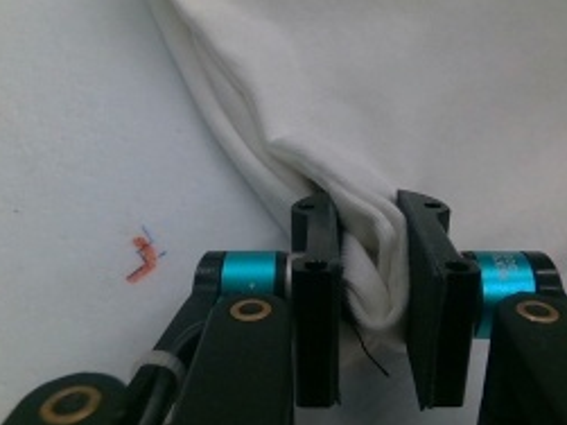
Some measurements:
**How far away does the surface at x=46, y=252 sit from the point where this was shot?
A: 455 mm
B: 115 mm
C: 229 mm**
B: 115 mm

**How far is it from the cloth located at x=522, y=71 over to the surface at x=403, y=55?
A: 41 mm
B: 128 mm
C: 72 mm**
A: 41 mm

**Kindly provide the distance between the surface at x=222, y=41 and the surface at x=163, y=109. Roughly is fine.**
25 mm

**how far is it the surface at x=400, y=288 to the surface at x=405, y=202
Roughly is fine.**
18 mm

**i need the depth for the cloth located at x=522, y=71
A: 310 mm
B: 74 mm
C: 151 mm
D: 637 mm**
C: 151 mm

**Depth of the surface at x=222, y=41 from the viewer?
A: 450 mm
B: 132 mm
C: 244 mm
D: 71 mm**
B: 132 mm

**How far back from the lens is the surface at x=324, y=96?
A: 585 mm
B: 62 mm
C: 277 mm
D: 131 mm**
D: 131 mm

